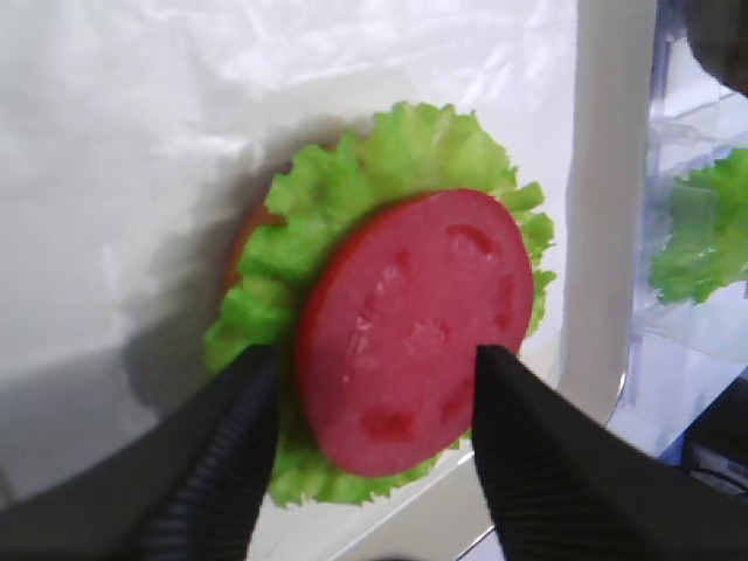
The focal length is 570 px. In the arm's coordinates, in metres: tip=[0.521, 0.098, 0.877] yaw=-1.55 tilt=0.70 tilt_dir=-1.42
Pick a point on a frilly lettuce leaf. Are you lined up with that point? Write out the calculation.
Frilly lettuce leaf: pixel (317, 199)
Spot straight below the gripper: (325, 353)
Error right in the image ≈ 0.004 m
Error up in the image ≈ 0.035 m
Image right, in the arm's axes = (cos(yaw), sin(yaw)) = (cos(-1.55), sin(-1.55)) = (0.021, -1.000)
Image up, in the arm's axes = (-sin(yaw), cos(yaw)) = (1.000, 0.021)
Move = error right · image right + error up · image up = 0.004 · (0.021, -1.000) + 0.035 · (1.000, 0.021) = (0.035, -0.003) m
New position = tip + move = (0.521, 0.098) + (0.035, -0.003) = (0.556, 0.095) m
Distance to move = √(0.035² + (-0.003)²) = 0.035 m
Lined up (within 0.02 m)? 0.035 ≥ 0.02, so no
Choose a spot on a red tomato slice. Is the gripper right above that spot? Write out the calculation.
Red tomato slice: pixel (409, 329)
Spot straight below the gripper: (325, 353)
Error right in the image ≈ 0.026 m
Error up in the image ≈ -0.001 m
Image right, in the arm's axes = (cos(yaw), sin(yaw)) = (cos(-1.55), sin(-1.55)) = (0.021, -1.000)
Image up, in the arm's axes = (-sin(yaw), cos(yaw)) = (1.000, 0.021)
Move = error right · image right + error up · image up = 0.026 · (0.021, -1.000) + (-0.001) · (1.000, 0.021) = (0.000, -0.026) m
New position = tip + move = (0.521, 0.098) + (0.000, -0.026) = (0.521, 0.072) m
Distance to move = √(0.000² + (-0.026)²) = 0.026 m
Lined up (within 0.02 m)? 0.026 ≥ 0.02, so no
